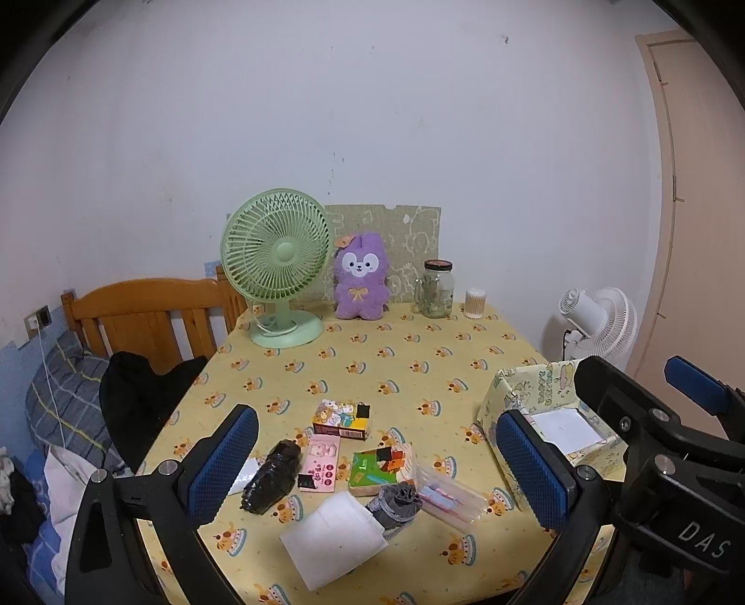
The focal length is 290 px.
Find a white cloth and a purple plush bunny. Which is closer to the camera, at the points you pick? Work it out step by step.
White cloth: pixel (342, 534), depth ≈ 20.4 cm
Purple plush bunny: pixel (361, 265), depth ≈ 69.7 cm
Compare the depths: 20.4 < 69.7
Answer: white cloth
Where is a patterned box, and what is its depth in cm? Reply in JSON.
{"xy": [531, 389], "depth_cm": 34.9}
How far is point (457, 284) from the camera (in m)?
0.82
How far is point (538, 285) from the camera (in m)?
0.84
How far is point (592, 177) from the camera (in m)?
0.68
